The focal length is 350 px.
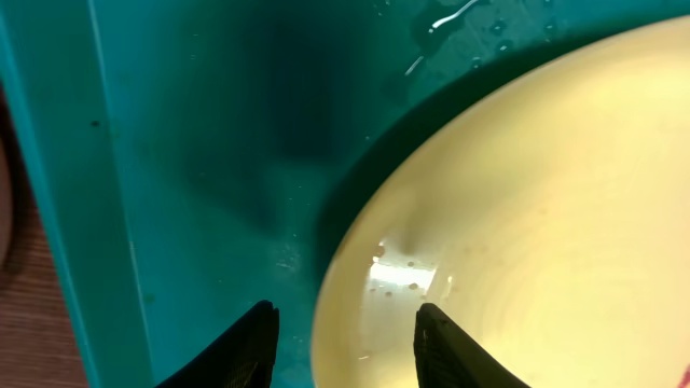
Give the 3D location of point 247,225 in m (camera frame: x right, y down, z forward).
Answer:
(-0.033, 0.010, 0.115)

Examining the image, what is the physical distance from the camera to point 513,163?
10.0 centimetres

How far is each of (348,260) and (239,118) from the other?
55 millimetres

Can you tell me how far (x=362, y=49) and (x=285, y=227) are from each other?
5.9cm

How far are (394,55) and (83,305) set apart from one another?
4.87 inches

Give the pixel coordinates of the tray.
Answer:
(194, 162)

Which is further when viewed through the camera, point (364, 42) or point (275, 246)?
point (275, 246)

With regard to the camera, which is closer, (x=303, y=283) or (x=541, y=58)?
(x=541, y=58)

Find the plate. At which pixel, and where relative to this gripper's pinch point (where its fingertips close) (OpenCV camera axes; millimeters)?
(518,216), offset (53, -27, 12)

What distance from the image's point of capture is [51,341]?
143mm

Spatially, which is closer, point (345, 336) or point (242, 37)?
point (242, 37)

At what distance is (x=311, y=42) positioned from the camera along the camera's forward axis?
0.092 metres

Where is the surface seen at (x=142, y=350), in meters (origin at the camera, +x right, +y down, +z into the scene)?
(-0.081, 0.061, 0.137)

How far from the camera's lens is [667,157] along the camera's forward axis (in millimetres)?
99

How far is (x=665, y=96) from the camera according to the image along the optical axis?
0.305 ft

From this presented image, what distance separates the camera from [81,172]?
0.329 feet

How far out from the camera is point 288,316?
0.129 meters

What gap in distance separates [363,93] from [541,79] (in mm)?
47

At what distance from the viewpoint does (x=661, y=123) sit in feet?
0.314
